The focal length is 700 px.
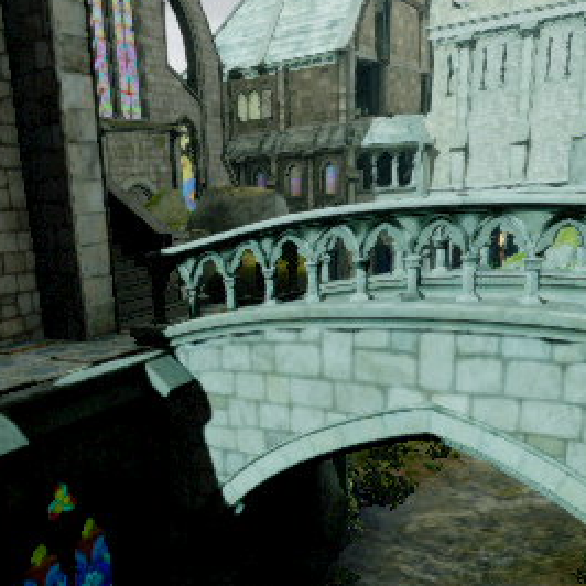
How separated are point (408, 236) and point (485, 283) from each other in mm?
2951

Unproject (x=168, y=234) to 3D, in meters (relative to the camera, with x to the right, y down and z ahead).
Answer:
(-2.46, -1.05, 13.85)

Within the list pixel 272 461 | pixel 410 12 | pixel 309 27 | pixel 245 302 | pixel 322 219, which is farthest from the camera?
pixel 410 12

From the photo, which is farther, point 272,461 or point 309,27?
point 309,27

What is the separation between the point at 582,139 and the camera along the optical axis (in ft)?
140

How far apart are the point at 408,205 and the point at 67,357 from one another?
5.16 meters

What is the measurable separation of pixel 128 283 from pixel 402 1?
4556 cm

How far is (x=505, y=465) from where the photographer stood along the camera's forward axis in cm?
858

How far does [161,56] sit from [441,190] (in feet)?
62.1

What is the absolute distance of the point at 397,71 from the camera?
175 feet

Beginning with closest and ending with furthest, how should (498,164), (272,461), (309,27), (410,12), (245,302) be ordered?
(272,461) < (245,302) < (498,164) < (309,27) < (410,12)

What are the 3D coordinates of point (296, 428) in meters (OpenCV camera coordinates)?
(0.02, 1.95, 9.93)

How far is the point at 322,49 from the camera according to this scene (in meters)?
47.6

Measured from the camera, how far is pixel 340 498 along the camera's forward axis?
562 inches

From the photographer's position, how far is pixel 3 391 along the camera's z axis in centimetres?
827

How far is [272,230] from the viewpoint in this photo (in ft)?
32.6

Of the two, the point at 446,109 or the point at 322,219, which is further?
the point at 446,109

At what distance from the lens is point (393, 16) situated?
52.9 meters

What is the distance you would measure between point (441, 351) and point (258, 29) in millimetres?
46669

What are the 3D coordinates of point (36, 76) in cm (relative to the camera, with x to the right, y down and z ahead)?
(-403, -328, 1125)

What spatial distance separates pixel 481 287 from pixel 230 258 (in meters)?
4.02

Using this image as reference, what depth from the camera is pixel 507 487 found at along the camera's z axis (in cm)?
2024

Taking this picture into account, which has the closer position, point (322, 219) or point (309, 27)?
point (322, 219)
